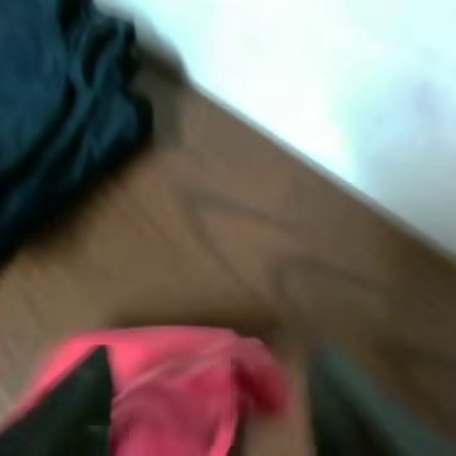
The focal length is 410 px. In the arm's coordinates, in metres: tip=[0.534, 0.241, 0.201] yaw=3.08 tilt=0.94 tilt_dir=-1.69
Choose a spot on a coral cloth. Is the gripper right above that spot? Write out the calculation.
Coral cloth: pixel (172, 379)
Going straight down, the gripper lands at: (186, 426)
Error right in the image ≈ -0.009 m
Error up in the image ≈ 0.027 m
Image right, in the arm's axes = (cos(yaw), sin(yaw)) = (cos(3.08), sin(3.08)) = (-0.998, 0.062)
Image up, in the arm's axes = (-sin(yaw), cos(yaw)) = (-0.062, -0.998)
Move = error right × image right + error up × image up = -0.009 × (-0.998, 0.062) + 0.027 × (-0.062, -0.998) = (0.007, -0.028) m
Goal = tip + move = (0.534, 0.241) + (0.007, -0.028) = (0.541, 0.213) m
Distance to move = √(0.007² + (-0.028)²) = 0.029 m
Lined up (within 0.02 m)? 0.029 ≥ 0.02, so no
